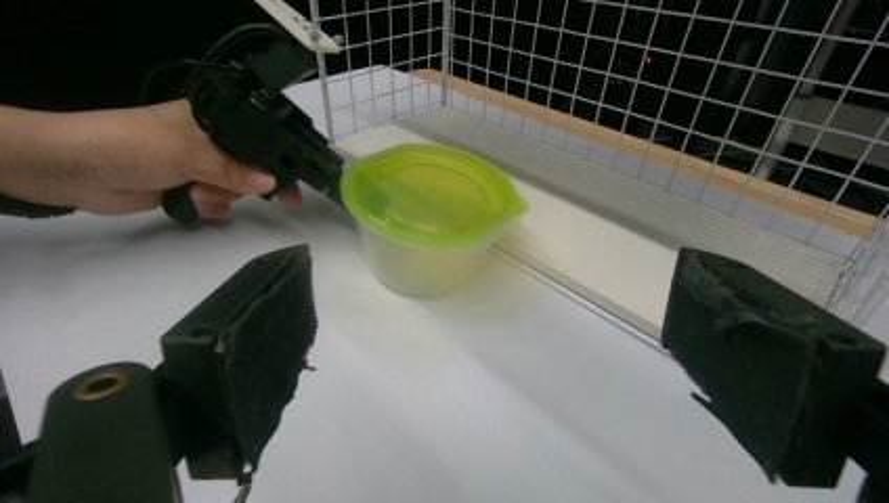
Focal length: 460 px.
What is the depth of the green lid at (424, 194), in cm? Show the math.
Actual span ≈ 11.0 cm
Edge pixels: (342, 194), (516, 194)
Apparent span = 516 − 342 = 174 px
Distance = focal length × actual span ÷ apparent span = 460 × 11.0 ÷ 174 = 29.1 cm
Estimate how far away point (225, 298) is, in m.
0.07
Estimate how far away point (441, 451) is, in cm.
21.2
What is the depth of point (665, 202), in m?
0.37
